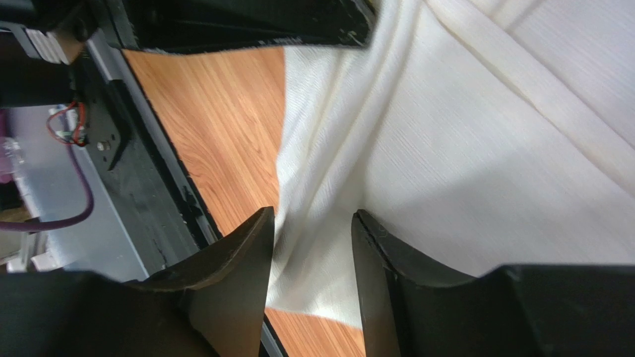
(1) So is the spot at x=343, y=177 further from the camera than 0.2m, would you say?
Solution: nope
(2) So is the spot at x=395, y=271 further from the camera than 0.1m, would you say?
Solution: nope
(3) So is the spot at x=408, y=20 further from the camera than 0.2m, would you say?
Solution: nope
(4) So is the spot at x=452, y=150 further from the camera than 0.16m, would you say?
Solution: nope
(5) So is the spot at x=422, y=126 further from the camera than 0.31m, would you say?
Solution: nope
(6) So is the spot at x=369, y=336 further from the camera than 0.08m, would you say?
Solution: yep
